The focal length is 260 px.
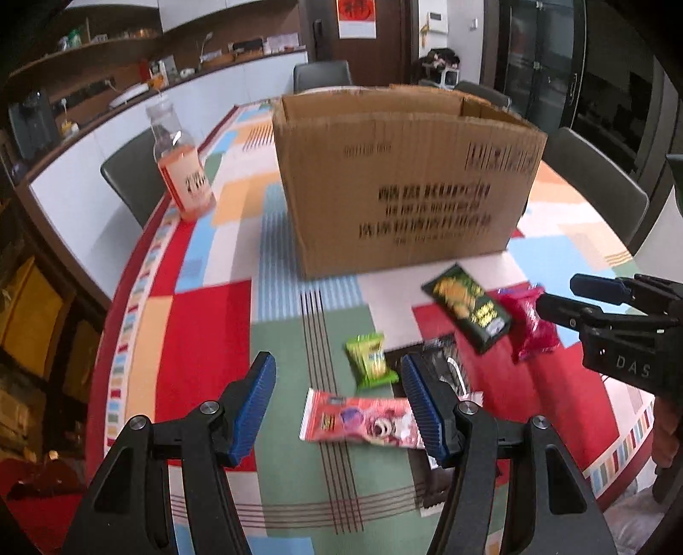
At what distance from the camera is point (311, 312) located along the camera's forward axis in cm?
23.7

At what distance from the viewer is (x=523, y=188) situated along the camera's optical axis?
0.190 m

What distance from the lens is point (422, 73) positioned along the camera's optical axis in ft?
5.350

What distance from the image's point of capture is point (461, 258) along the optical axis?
26.4 centimetres

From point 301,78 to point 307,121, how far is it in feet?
5.555

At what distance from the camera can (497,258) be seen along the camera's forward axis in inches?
10.31

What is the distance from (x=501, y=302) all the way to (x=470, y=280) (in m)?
0.039

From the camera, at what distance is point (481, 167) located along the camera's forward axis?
0.171 metres

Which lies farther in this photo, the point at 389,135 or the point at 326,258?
the point at 326,258

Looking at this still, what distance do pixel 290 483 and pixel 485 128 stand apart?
29.3 centimetres

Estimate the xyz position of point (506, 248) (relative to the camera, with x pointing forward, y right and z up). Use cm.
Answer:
(27.2, 20.5, 5.2)

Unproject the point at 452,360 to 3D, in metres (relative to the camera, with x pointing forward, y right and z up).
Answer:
(0.183, 0.087, -0.054)

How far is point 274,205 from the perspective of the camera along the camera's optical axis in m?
0.347

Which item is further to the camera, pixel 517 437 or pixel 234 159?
pixel 234 159

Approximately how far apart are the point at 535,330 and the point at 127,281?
0.476m

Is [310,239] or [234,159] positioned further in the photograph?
[234,159]

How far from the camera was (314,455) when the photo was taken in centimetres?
16.2
